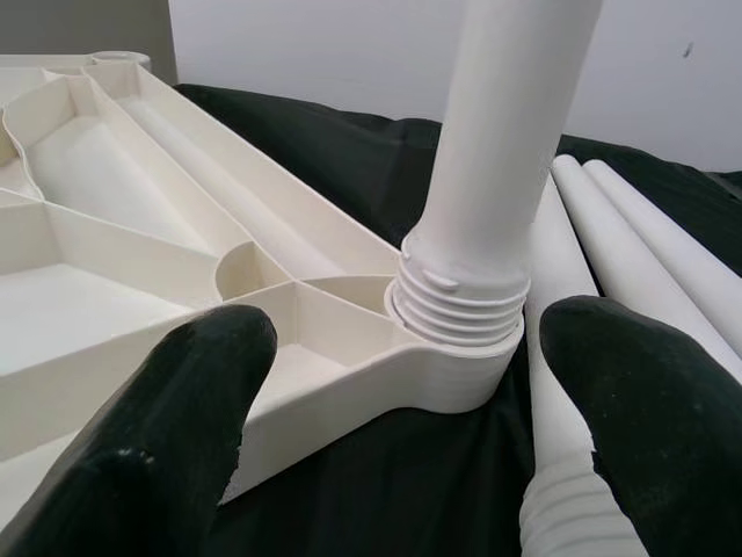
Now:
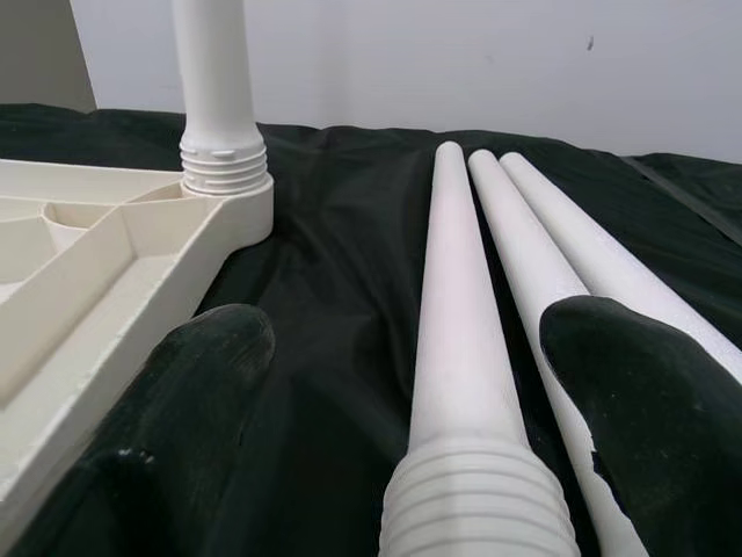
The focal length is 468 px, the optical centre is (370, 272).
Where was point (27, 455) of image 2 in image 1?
hidden
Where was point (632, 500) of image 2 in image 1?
on the gripper
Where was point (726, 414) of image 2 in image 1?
on the gripper
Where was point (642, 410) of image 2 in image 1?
on the gripper
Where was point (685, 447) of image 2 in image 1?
on the gripper
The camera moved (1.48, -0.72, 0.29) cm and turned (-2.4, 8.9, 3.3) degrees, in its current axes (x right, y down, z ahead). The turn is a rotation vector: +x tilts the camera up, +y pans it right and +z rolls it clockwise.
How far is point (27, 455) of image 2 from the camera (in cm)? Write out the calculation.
Match in image 1: hidden, so can't triangulate
Estimated depth ≈ 12.3 cm
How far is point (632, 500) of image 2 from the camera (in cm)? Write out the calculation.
Match in image 1: it moves with the camera, so can't triangulate
Estimated depth ≈ 7.4 cm
